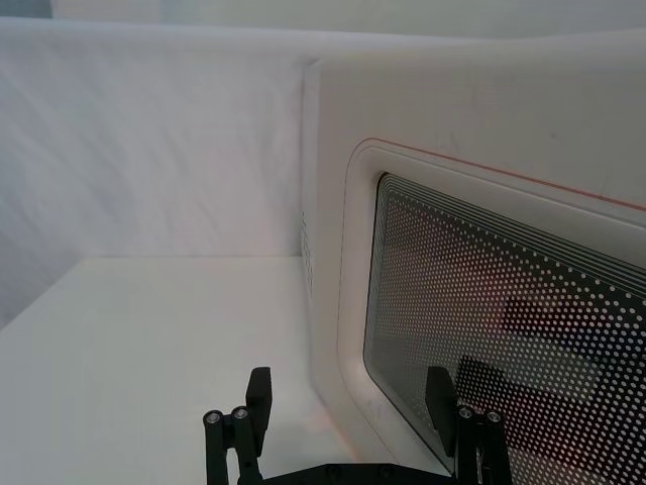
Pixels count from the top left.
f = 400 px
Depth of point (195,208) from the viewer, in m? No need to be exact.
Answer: Approximately 0.54 m.
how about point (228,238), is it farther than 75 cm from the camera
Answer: No.
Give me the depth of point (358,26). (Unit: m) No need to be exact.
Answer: Approximately 0.52 m.
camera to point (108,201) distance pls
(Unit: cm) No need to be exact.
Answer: Approximately 52 cm.
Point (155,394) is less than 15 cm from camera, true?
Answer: No.
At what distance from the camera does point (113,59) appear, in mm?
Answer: Approximately 454 mm.
